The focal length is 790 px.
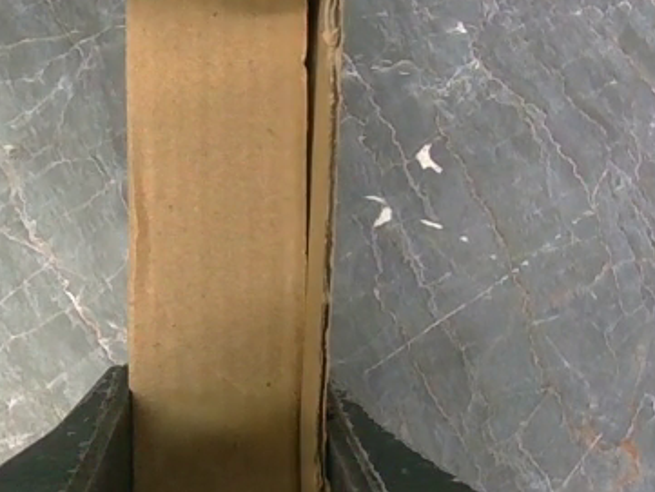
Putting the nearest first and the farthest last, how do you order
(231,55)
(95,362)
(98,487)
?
(98,487) → (231,55) → (95,362)

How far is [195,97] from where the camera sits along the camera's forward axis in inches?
4.95

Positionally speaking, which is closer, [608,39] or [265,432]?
[265,432]

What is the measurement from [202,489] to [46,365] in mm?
148

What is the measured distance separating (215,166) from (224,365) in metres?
0.033

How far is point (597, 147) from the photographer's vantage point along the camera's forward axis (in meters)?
0.296

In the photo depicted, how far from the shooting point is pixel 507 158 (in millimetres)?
289

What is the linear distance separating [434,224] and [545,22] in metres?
0.080

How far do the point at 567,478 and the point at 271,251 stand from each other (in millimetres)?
214

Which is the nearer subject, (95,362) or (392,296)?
(95,362)

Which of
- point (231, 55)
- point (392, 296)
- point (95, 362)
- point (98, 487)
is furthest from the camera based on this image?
point (392, 296)

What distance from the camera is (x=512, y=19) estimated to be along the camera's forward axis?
0.287 m

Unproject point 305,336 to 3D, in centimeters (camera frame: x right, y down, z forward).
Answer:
(-0.4, 1.5, 12.9)

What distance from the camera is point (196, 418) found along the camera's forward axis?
127 mm

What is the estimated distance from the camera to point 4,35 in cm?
24.9

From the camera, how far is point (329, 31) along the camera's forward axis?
130 millimetres

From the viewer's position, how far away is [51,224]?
0.254 meters

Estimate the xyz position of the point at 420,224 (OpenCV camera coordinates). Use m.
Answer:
(0.031, -0.007, 0.282)

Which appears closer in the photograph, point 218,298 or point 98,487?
point 98,487

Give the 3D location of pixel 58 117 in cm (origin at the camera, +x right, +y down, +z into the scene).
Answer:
(-8.9, -4.3, 25.4)

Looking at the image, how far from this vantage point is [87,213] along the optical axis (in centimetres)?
25.7

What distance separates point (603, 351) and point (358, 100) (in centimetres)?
12.9

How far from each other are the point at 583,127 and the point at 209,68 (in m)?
0.201
